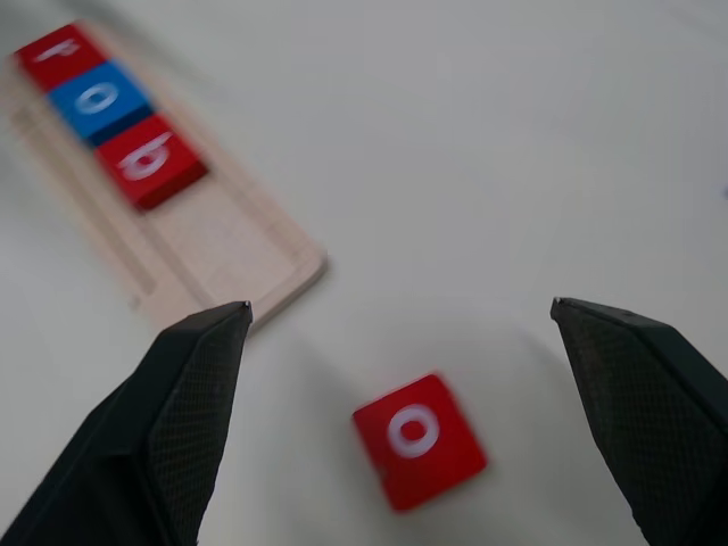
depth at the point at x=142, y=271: 15.9cm
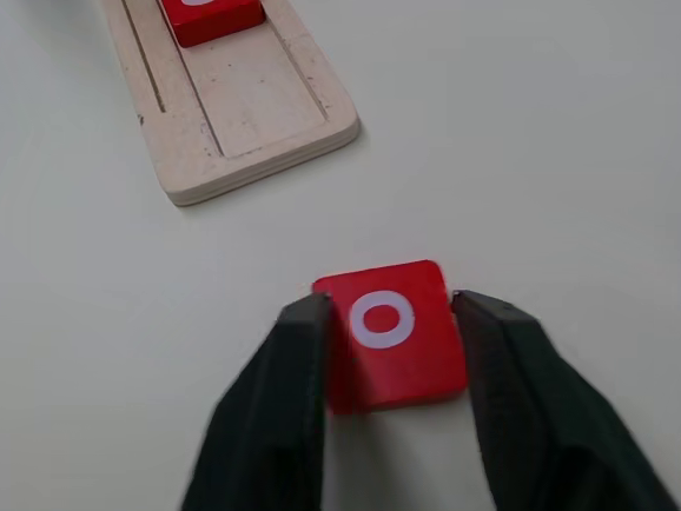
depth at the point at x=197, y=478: 5.7cm
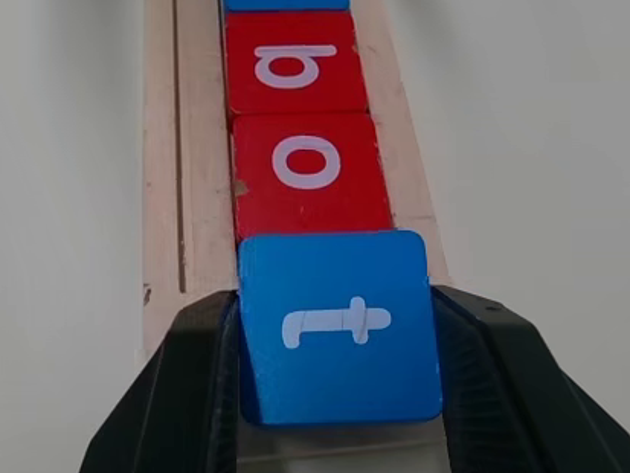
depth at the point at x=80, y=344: 10.9cm
